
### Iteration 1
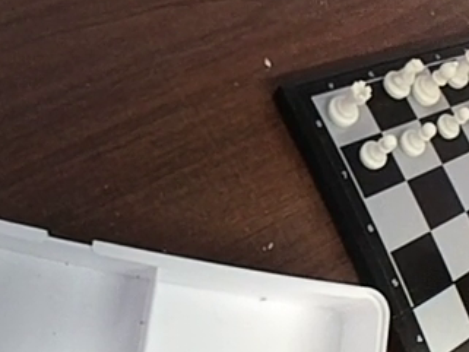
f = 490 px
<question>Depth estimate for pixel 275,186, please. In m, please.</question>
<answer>Approx. 0.266 m.</answer>
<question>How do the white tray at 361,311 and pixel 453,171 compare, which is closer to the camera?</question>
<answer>The white tray at 361,311.</answer>
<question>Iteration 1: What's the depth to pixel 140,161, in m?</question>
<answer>Approx. 0.253 m.</answer>

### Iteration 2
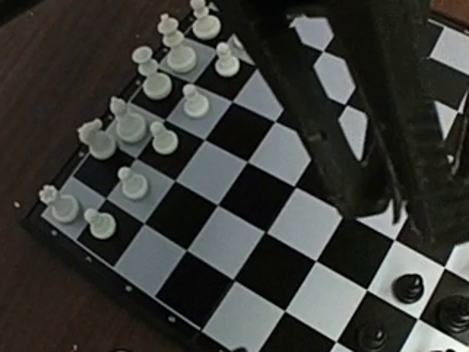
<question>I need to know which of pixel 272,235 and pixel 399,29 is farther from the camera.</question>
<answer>Pixel 272,235.</answer>
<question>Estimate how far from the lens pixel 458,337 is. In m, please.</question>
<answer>Approx. 0.228 m.</answer>
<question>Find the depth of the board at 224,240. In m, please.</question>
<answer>Approx. 0.271 m.</answer>
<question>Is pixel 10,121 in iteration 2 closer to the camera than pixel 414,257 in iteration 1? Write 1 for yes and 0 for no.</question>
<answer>0</answer>
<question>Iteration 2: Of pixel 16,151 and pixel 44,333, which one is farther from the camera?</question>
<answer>Pixel 16,151.</answer>
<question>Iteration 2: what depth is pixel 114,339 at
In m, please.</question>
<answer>Approx. 0.272 m.</answer>
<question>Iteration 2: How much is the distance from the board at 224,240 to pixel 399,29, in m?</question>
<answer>Approx. 0.206 m.</answer>
